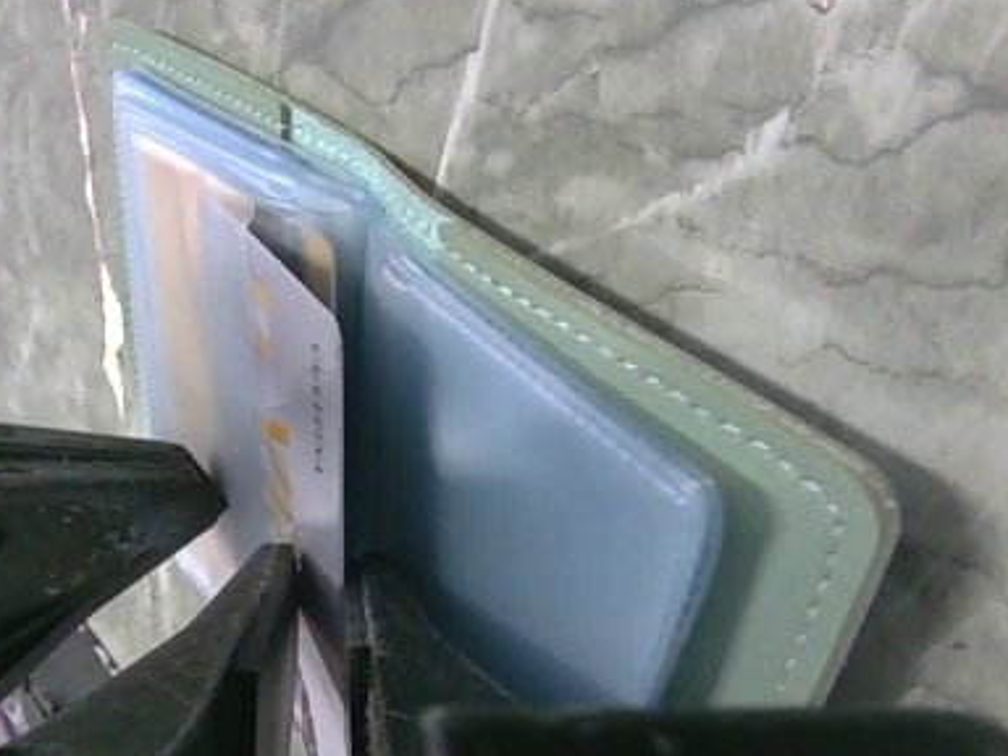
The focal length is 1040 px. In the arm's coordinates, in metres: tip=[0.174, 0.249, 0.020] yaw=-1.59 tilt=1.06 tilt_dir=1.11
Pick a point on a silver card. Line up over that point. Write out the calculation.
Silver card: at (292, 434)
Going straight down, the gripper lands at: (361, 551)
Offset right in the picture ~ -0.008 m
Offset up in the picture ~ 0.018 m
Picture right, in the arm's axes = (cos(yaw), sin(yaw)) = (cos(-1.59), sin(-1.59)) = (-0.019, -1.000)
Picture up, in the arm's axes = (-sin(yaw), cos(yaw)) = (1.000, -0.019)
Move = offset right * picture right + offset up * picture up = -0.008 * (-0.019, -1.000) + 0.018 * (1.000, -0.019) = (0.018, 0.008) m
Goal = tip + move = (0.174, 0.249) + (0.018, 0.008) = (0.192, 0.257) m
Distance to move = sqrt(0.018**2 + 0.008**2) = 0.01970 m
Lined up to begin with (within 0.02 m)? 0.01970 < 0.02, so yes
